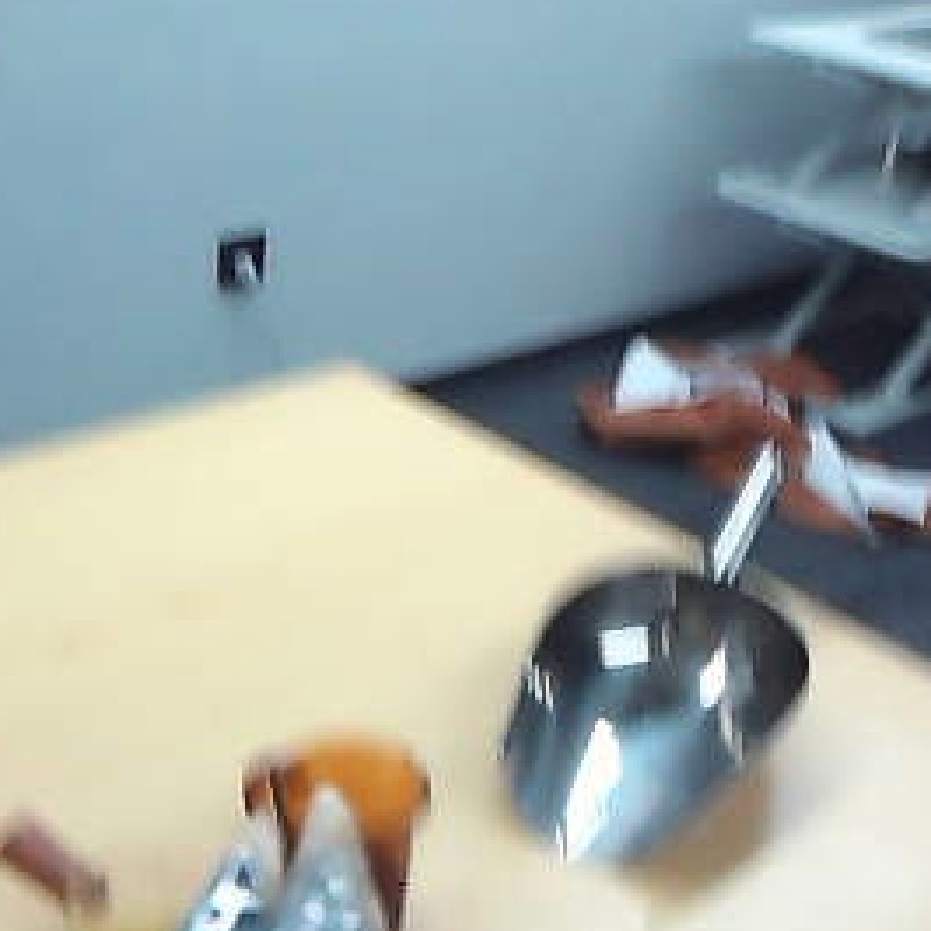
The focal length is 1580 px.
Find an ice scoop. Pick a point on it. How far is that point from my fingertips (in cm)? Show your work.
Where the fingertips would meet: at (273, 924), depth ~ 9.5 cm
Ice scoop: at (652, 708), depth ~ 70.7 cm
Ahead = object depth - fingertip depth = 70.7 - 9.5 = 61.2 cm
Right of the fingertips ~ 10.9 cm
Down from the fingertips ~ 14.9 cm
Total distance = sqrt(ahead**2 + right**2 + down**2) = sqrt(61.2**2 + 10.9**2 + 14.9**2) = 63.9 cm
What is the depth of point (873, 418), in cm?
295.5
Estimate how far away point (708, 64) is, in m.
2.982
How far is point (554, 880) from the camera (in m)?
0.637
